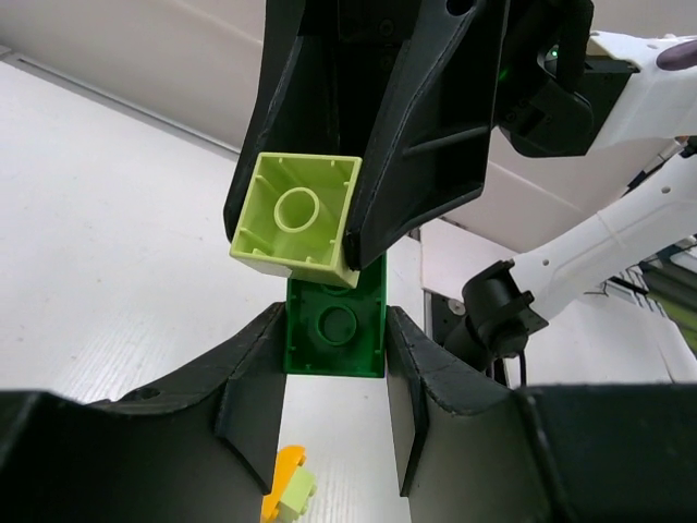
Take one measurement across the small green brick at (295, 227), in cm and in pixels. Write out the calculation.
Actual size ~ 3.3 cm
Endpoints: (293, 277), (300, 154)
Size in the image = sqrt((300 - 293)**2 + (277 - 154)**2) = 123 px
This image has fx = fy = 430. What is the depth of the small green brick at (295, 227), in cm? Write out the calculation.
Depth = focal length * actual size / size in the image = 430 * 3.3 / 123 = 11.5 cm
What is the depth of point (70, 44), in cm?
63.2
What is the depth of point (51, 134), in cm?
52.3
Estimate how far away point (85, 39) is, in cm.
62.6
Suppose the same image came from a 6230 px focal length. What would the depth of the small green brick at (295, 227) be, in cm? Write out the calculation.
Depth = focal length * actual size / size in the image = 6230 * 3.3 / 123 = 167.1 cm
